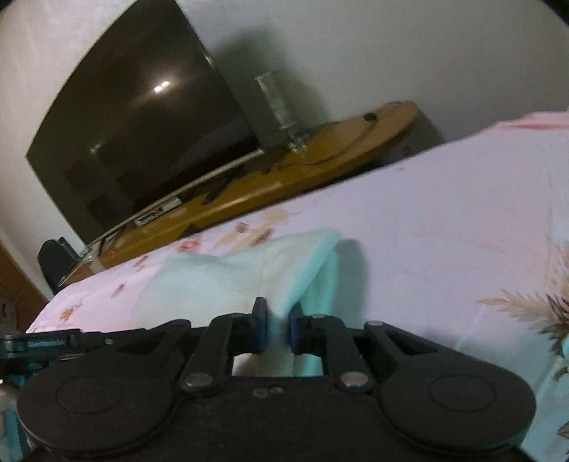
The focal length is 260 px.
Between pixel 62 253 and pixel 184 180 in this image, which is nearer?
pixel 184 180

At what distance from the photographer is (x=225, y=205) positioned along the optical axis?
2.335 feet

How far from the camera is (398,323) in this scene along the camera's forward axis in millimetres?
147

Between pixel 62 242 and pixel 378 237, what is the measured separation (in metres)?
1.999

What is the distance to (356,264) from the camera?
20.5 centimetres

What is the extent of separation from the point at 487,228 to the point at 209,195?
771 mm

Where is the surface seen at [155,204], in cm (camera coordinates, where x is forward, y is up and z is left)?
(95.2, 14.7, 47.8)

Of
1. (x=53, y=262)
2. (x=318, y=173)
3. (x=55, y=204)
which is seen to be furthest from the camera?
(x=53, y=262)

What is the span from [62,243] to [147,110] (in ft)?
4.448

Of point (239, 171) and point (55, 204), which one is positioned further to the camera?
point (55, 204)

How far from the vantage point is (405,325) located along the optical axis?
0.144m

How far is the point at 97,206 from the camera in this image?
1.012 meters

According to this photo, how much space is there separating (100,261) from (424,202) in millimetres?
1280

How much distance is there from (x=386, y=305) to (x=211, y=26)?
106.0 cm

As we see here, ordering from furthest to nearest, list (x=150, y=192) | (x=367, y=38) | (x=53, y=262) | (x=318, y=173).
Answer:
(x=53, y=262), (x=150, y=192), (x=367, y=38), (x=318, y=173)

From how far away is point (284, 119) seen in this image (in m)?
0.813

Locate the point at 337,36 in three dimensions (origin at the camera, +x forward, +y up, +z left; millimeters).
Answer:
(697, 702, -197)

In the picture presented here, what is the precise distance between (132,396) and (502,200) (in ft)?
0.872

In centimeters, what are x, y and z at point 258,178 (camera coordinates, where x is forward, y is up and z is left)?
(75.6, 18.4, 6.1)

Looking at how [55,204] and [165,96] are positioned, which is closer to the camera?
[165,96]

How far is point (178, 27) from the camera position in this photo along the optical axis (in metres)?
0.540

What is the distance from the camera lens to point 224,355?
6.9 cm

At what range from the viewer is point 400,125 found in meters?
0.623
